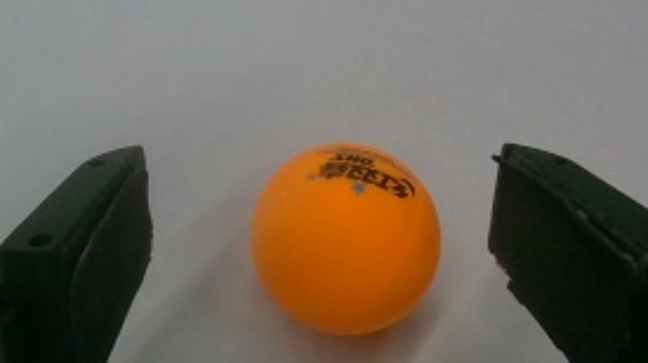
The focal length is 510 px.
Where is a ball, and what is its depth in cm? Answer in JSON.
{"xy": [349, 239], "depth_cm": 9.4}
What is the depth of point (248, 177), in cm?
14.8
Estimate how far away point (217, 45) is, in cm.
18.4
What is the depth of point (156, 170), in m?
0.148
